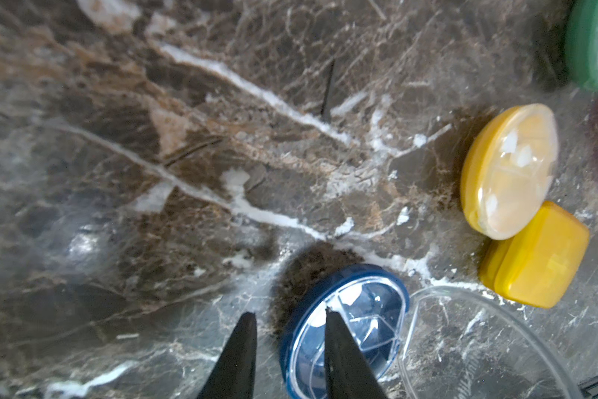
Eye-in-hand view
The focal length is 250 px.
Which piece, right or left, would the blue round pillbox located at (360, 291) land in if the picture were sliced top to bottom at a point between the rectangular yellow pillbox located at (529, 265) and the blue round pillbox located at (360, 291)?
A. left
B. right
-> A
If this image were rotated 180 degrees, on which side of the blue round pillbox located at (360, 291) would the rectangular yellow pillbox located at (529, 265) be, left or right?
A. left
B. right
-> A
